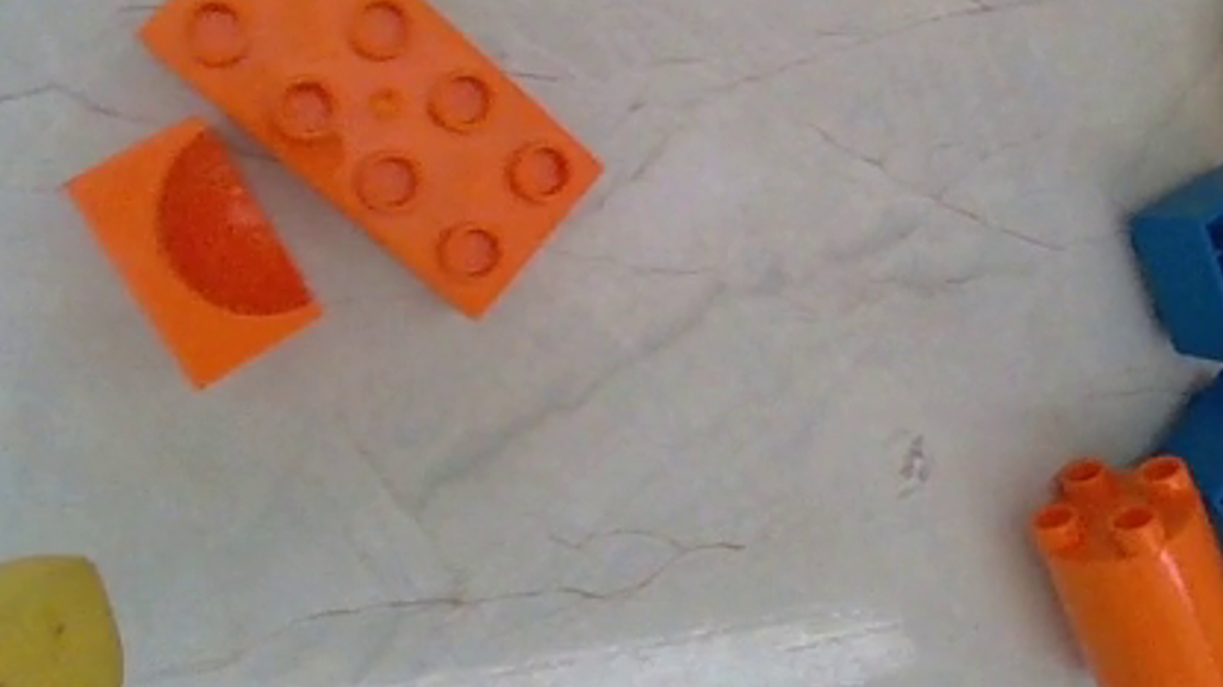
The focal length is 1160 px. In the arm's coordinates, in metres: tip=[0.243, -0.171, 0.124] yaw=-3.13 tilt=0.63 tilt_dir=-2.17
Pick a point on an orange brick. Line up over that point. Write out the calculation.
Orange brick: at (296, 28)
Where the gripper would land: (437, 423)
Offset right in the picture ≈ -0.025 m
Offset up in the picture ≈ 0.061 m
Picture right, in the arm's axes = (cos(yaw), sin(yaw)) = (cos(-3.13), sin(-3.13)) = (-1.000, -0.012)
Picture up, in the arm's axes = (-sin(yaw), cos(yaw)) = (0.012, -1.000)
Move = offset right × picture right + offset up × picture up = -0.025 × (-1.000, -0.012) + 0.061 × (0.012, -1.000) = (0.026, -0.061) m
New position = tip + move = (0.243, -0.171) + (0.026, -0.061) = (0.269, -0.232) m
Length of the move = √(0.026² + (-0.061)²) = 0.066 m
Lined up before moving (within 0.02 m)? 0.066 ≥ 0.02, so no
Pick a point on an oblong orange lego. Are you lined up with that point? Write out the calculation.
Oblong orange lego: at (1127, 541)
Where the gripper would land: (437, 423)
Offset right in the picture ≈ 0.118 m
Offset up in the picture ≈ -0.024 m
Picture right, in the arm's axes = (cos(yaw), sin(yaw)) = (cos(-3.13), sin(-3.13)) = (-1.000, -0.012)
Picture up, in the arm's axes = (-sin(yaw), cos(yaw)) = (0.012, -1.000)
Move = offset right × picture right + offset up × picture up = 0.118 × (-1.000, -0.012) + (-0.024) × (0.012, -1.000) = (-0.118, 0.023) m
New position = tip + move = (0.243, -0.171) + (-0.118, 0.023) = (0.125, -0.148) m
Length of the move = √((-0.118)² + 0.023²) = 0.120 m
Lined up (within 0.02 m)? 0.120 ≥ 0.02, so no
